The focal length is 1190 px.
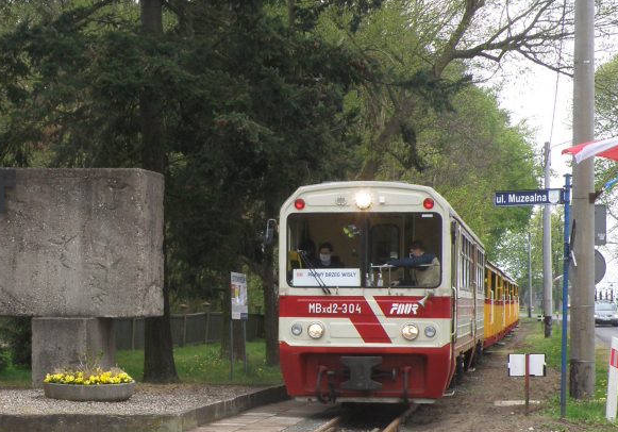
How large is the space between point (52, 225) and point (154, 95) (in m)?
3.01

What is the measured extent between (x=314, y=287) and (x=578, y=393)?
4.07 metres

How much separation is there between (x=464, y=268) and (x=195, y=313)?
27.5 m

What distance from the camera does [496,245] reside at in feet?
264

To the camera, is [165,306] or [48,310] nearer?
[48,310]

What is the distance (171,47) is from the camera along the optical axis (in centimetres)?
1995

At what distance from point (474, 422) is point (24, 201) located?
7722 mm

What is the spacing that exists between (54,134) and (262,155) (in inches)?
188

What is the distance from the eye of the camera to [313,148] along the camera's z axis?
2070cm

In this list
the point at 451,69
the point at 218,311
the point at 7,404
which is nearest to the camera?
the point at 7,404

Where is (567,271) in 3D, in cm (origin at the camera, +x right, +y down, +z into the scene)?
(361, 79, 1684)

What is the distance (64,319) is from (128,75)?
408 centimetres

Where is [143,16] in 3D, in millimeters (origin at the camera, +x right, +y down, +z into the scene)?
(-3076, -3693, 22013)

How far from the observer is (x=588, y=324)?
16.7m

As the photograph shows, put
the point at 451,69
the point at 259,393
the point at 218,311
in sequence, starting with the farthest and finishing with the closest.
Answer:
1. the point at 218,311
2. the point at 451,69
3. the point at 259,393

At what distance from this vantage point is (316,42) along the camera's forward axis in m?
20.5

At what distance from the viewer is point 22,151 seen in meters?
22.0

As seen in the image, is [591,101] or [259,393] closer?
[591,101]

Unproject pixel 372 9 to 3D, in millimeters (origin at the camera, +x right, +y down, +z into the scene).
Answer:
(1254, -4098, 23911)

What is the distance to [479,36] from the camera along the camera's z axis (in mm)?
29833

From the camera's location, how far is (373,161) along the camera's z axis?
29201 millimetres

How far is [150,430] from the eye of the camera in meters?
14.7

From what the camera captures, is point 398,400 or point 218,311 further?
point 218,311
